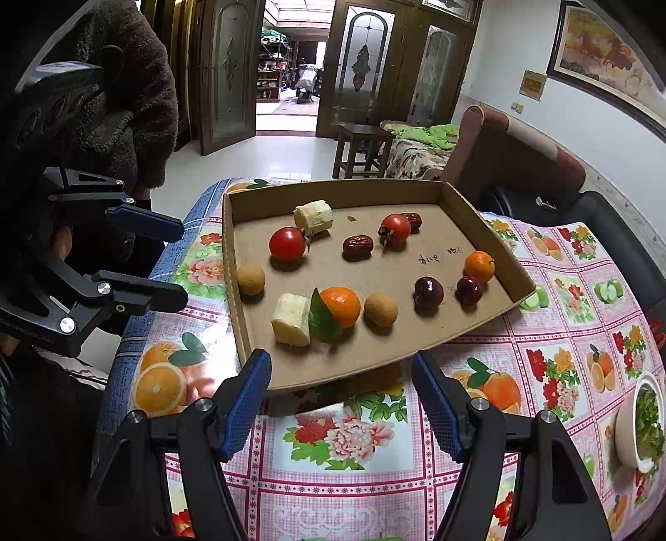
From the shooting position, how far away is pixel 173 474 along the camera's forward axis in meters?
0.108

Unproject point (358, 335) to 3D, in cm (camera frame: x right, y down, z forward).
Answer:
(1.4, 3.9, 20.2)

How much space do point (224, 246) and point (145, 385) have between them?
0.417ft

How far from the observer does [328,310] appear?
0.170m

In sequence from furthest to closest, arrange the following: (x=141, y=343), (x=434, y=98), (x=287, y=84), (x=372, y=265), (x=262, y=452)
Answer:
1. (x=287, y=84)
2. (x=434, y=98)
3. (x=372, y=265)
4. (x=141, y=343)
5. (x=262, y=452)

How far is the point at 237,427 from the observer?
0.236 feet

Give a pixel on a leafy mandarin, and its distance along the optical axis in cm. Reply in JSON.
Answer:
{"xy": [341, 306], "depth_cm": 18.0}

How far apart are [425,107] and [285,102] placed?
8.507 ft

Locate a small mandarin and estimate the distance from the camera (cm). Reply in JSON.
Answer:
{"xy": [479, 266], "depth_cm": 24.4}

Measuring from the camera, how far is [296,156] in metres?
2.219

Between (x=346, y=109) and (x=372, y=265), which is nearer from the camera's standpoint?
(x=372, y=265)

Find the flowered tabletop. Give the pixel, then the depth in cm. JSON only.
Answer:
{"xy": [341, 490], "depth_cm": 12.8}

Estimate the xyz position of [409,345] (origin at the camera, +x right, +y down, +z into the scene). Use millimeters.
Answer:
(58, 49, 204)

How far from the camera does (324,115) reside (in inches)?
98.96

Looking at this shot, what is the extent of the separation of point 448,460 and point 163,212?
2018 millimetres

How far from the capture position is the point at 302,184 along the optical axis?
0.266 meters

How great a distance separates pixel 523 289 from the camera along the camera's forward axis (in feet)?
0.790

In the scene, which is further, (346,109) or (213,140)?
(346,109)

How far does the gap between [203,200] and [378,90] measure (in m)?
2.972

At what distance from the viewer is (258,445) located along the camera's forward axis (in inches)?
5.53

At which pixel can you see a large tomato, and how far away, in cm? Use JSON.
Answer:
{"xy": [287, 244], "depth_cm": 21.9}

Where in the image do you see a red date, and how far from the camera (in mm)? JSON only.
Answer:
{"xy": [413, 220], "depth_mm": 284}
